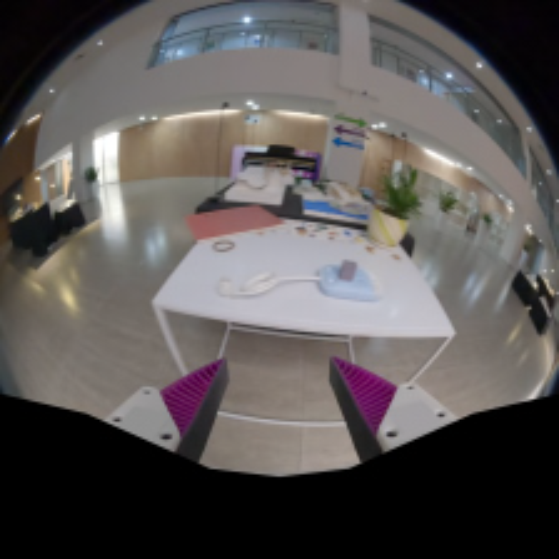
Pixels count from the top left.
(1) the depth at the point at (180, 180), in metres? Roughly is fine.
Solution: 5.45 metres
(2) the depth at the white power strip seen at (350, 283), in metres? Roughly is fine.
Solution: 0.54 metres
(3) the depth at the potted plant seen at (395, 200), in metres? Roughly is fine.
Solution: 0.73 metres
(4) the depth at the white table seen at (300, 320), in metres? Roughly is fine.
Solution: 0.47 metres
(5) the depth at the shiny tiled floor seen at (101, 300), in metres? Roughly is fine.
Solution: 1.43 metres
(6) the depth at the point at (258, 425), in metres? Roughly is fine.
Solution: 0.93 metres
